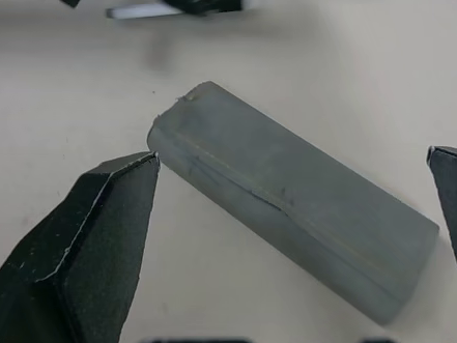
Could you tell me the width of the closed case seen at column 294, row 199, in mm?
56 mm.
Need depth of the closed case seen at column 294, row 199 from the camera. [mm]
208 mm.
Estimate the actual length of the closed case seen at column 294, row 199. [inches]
6.2 in.
